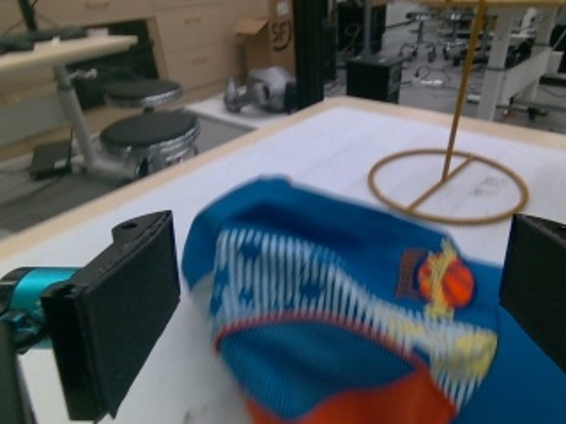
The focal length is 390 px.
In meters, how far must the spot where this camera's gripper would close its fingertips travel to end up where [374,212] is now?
0.124

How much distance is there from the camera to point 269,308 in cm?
18.2

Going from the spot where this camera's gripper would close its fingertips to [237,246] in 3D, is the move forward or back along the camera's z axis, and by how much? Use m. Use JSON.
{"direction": "forward", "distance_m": 0.079}

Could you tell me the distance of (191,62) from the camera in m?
2.855

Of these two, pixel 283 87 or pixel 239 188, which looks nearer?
pixel 239 188

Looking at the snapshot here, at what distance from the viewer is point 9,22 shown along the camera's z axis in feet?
6.642

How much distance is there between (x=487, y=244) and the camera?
1.027 feet

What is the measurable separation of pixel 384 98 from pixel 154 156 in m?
1.588

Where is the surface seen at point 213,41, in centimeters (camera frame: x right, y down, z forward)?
(-52.5, -129.4, 293.0)

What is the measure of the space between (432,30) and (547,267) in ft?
14.030

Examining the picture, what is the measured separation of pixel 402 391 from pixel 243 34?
10.281 feet

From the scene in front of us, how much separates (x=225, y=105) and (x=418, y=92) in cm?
141.9

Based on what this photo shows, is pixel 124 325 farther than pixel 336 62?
No

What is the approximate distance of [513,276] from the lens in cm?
9.2

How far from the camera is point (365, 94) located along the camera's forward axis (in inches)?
93.74

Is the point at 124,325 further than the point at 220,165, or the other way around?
the point at 220,165

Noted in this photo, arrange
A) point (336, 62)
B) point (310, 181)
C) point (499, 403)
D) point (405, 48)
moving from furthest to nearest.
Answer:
point (405, 48) > point (336, 62) > point (310, 181) > point (499, 403)

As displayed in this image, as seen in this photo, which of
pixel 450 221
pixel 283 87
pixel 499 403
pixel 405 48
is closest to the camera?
pixel 499 403

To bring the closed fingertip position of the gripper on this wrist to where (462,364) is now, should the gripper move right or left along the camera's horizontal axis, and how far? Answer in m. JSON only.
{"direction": "right", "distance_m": 0.071}

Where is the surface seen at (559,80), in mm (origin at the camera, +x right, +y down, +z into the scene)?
(1998, -952, 2655)

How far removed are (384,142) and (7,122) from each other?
5.643 feet

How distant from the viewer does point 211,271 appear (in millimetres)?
207

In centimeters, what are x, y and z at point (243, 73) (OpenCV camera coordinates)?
(-32.7, -115.7, 321.4)

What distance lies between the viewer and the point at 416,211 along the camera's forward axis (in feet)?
1.177

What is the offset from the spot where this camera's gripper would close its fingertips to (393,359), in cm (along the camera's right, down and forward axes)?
(3.4, 5.8, 5.4)

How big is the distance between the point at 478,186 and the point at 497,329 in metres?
0.238

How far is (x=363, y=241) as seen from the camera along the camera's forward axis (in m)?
0.225
